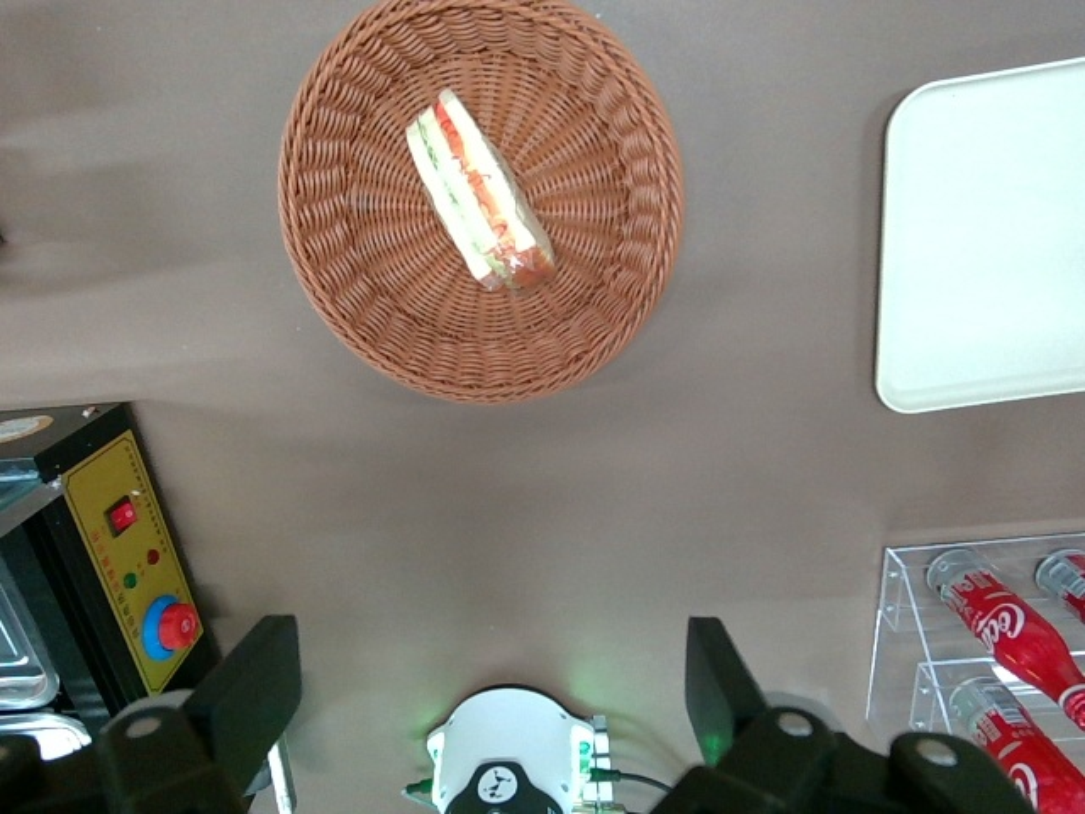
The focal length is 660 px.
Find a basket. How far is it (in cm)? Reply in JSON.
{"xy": [356, 270], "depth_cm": 53.2}
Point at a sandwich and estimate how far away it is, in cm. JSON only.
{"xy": [477, 189], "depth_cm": 43.3}
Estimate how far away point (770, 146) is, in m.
0.507
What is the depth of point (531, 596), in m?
0.673
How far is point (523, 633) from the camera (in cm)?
69.1
